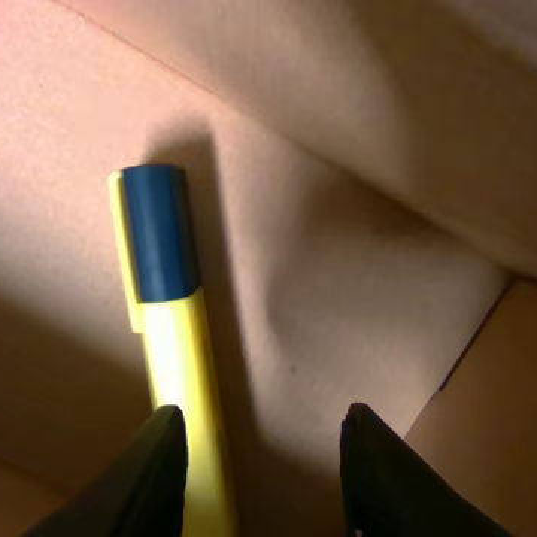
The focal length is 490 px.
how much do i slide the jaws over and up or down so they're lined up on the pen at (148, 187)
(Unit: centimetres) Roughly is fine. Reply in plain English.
You'd go 3cm left and 4cm up.
